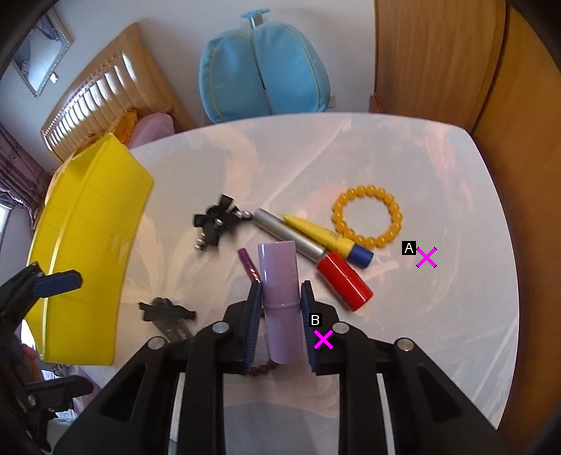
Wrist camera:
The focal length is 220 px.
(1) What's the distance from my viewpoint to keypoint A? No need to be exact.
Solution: The camera sees keypoint A at a depth of 7 inches.
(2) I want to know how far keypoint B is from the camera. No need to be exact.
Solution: The distance from the camera to keypoint B comes out to 3 inches.
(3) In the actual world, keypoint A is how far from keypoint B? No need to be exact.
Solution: Between keypoint A and keypoint B, the distance is 7 inches.
